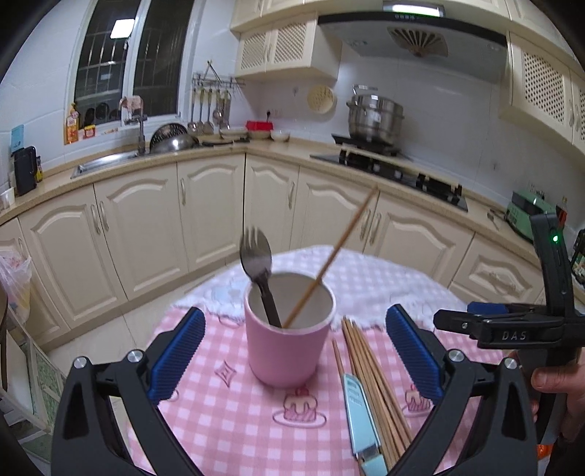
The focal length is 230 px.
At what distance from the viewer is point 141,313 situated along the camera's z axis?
1.014 meters

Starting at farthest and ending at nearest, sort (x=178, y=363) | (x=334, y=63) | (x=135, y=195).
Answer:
(x=334, y=63) → (x=135, y=195) → (x=178, y=363)

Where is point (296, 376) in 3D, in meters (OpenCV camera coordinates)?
(0.002, 0.135, 0.203)

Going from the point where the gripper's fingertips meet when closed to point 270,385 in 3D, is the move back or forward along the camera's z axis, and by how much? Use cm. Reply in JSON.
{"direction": "forward", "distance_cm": 8.4}

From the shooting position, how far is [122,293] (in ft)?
3.060

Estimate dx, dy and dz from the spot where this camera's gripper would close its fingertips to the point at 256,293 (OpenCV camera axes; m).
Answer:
(-0.035, 0.010, 0.073)

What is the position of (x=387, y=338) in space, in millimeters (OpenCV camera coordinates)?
(133, 135, 285)

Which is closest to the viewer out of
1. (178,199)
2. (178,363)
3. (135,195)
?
(178,363)

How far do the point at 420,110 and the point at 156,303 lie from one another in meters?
1.924

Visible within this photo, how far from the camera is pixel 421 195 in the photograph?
0.727 meters

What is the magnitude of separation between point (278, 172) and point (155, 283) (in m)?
0.924

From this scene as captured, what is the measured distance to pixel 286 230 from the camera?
1.231m

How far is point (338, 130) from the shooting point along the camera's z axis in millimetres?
1407

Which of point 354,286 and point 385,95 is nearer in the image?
point 354,286

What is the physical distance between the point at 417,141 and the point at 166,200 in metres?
1.431

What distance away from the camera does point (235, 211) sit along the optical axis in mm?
1377

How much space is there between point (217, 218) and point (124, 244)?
1.899ft

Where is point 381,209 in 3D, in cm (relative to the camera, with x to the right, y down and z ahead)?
(34.3, -13.9, 83.9)

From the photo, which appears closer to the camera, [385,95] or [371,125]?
[371,125]

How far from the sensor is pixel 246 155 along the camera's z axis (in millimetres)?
1226

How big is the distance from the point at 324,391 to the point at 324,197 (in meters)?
0.878

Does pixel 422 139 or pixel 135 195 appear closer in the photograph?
pixel 135 195

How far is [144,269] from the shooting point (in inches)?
39.76

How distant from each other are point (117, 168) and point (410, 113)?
5.133 ft

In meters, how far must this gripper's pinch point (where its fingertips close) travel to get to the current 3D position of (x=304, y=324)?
0.116

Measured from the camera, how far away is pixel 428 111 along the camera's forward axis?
975mm

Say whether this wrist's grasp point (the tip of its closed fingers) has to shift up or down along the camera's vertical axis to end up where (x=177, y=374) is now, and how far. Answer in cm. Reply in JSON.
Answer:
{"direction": "down", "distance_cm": 1.8}
